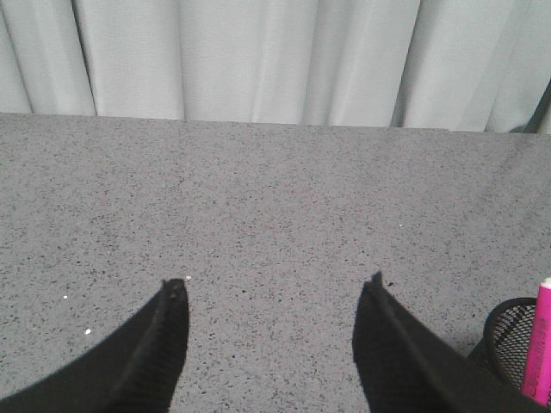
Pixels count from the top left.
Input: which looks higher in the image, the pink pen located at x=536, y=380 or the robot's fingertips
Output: In the image, the robot's fingertips appear higher than the pink pen located at x=536, y=380.
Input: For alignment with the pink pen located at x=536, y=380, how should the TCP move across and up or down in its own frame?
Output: Shift 144 millimetres to the right and 108 millimetres down.
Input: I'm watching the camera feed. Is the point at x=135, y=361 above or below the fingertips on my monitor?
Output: The point at x=135, y=361 appears below the fingertips in the frame.
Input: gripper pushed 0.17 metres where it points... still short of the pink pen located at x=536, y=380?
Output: No
